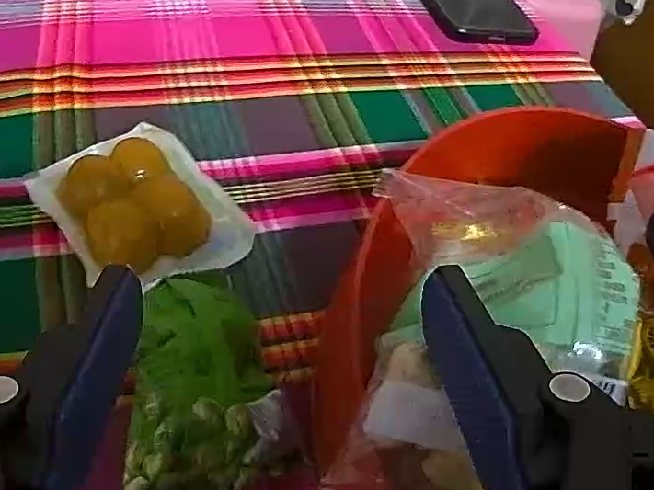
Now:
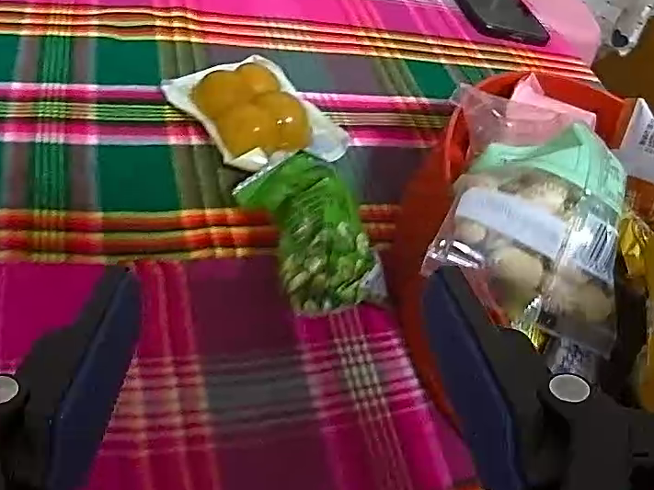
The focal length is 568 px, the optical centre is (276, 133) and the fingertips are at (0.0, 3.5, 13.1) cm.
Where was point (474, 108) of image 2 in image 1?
[405, 203]
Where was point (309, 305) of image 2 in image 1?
out of view
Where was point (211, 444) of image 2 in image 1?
out of view
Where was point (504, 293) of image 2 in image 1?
out of view
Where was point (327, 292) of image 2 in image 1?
[185, 488]
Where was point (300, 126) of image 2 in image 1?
[190, 219]
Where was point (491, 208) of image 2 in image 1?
[408, 410]
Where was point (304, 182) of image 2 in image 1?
[156, 335]
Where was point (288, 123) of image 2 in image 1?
[173, 219]
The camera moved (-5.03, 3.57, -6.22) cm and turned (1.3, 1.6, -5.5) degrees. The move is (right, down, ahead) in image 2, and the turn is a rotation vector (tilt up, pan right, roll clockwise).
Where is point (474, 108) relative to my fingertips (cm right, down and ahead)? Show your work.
Same point in image 1: (405, 203)
Lens distortion: small
Without the rotation = (405, 203) rotated by (-1.3, -1.6, 5.5) degrees = (381, 227)
Shift in y = 227 - 108 = 119 px
Pixels from centre = 227 - 133 = 94 px
Depth = (focal length * move down - pixels from centre * move ahead) / shift = (568 * 3.57 - 94 * (-6.22)) / 119 = (2027.76 - (-584.68)) / 119 = 2612.44 / 119 = 22.0 cm
Right of the camera: about 8.0 cm
Down from the camera: about -1.0 cm
From the fingertips = (right, down, depth) - fingertips = (8.0, -1.0, 22.0) - (0.0, 3.5, 13.1) = (8.0, -4.5, 8.9) cm
Between the fingers? no
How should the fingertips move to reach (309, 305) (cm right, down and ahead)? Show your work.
Same point in image 1: out of view, so can't triangulate
Estimated depth: about 16.8 cm
Right of the camera: about 1.0 cm
Down from the camera: about 5.3 cm
From the fingertips = (right, down, depth) - fingertips = (1.0, 5.3, 16.8) - (0.0, 3.5, 13.1) = (1.0, 1.8, 3.7) cm
Between the fingers? no
